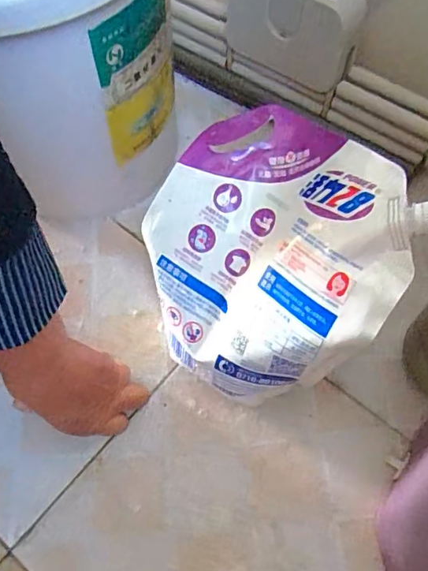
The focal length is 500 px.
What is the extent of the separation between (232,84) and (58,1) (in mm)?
310

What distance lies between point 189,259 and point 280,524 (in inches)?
9.61

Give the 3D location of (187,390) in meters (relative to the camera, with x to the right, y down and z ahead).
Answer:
(-0.026, 0.102, 0.481)

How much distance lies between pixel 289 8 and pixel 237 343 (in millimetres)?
344

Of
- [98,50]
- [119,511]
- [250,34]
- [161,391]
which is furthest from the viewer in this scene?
[250,34]

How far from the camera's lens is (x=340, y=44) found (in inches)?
20.32

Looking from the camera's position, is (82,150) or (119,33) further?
(82,150)

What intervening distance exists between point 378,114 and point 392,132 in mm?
23

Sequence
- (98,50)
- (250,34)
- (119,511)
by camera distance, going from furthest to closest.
(250,34) → (119,511) → (98,50)

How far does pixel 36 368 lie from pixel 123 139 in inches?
8.95

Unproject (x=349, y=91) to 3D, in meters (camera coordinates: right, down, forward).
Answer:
(0.144, -0.206, 0.541)

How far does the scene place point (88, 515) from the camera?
0.434 m

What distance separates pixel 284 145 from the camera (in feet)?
1.339

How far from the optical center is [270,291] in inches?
15.27

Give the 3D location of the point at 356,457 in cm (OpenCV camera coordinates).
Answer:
(12.9, 15.5, 44.7)

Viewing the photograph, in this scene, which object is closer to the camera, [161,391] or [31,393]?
[31,393]

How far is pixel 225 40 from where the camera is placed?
0.593 meters

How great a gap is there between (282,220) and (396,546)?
0.275 m

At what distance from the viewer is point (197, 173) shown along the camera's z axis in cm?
41.5

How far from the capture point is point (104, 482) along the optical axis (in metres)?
0.446

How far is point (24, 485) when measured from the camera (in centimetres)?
44.6

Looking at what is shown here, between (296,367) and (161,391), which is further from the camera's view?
(161,391)

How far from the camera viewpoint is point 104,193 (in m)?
0.535
